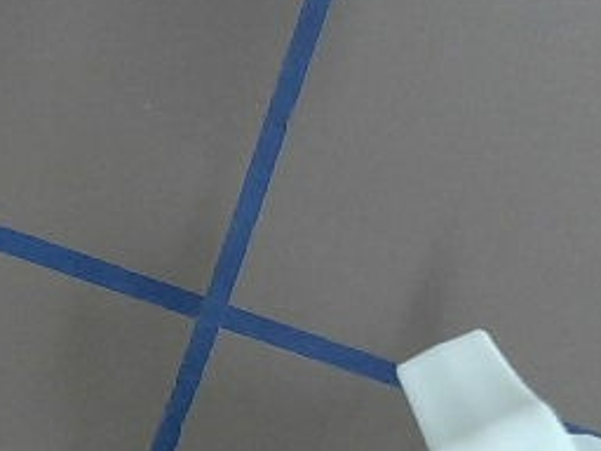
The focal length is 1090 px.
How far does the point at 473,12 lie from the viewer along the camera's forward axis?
45.3 cm

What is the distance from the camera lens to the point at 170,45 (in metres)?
0.439

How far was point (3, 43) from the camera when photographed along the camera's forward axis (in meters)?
0.431

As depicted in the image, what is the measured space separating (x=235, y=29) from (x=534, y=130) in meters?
0.130

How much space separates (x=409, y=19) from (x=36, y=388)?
21.2cm

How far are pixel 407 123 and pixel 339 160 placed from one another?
0.032 meters

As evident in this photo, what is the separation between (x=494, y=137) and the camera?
0.457 meters

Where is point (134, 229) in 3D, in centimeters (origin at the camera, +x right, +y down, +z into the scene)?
(-6.6, 0.2, 44.1)

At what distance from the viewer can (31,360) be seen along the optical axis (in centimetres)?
43.8

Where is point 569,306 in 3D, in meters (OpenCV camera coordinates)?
(0.116, 0.035, 0.465)

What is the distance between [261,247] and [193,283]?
0.102ft

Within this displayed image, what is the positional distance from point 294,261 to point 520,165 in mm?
103

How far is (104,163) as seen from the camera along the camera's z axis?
43.8cm

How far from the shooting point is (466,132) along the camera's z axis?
1.494 ft

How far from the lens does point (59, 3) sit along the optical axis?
43.3cm

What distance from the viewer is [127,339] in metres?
0.443

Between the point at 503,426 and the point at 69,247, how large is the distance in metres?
0.262

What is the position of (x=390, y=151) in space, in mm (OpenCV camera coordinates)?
(37, -30, 452)
